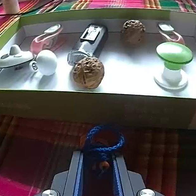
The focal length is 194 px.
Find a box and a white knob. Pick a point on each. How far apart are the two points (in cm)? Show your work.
Box: pixel (96, 108), depth ≈ 13.2 cm
White knob: pixel (46, 61), depth ≈ 18.0 cm
Gap across the image ≈ 6.6 cm
Depth gap = 18.0 - 13.2 = 4.8 cm
Total distance = sqrt(gap across the image^2 + depth gap^2) = sqrt(6.6^2 + 4.8^2) = 8.2 cm
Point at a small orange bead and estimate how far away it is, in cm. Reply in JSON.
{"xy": [104, 165], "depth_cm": 11.7}
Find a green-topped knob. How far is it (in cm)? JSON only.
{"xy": [173, 55], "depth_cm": 14.7}
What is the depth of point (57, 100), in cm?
13.3
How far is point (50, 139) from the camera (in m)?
0.147
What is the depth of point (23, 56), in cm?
19.3
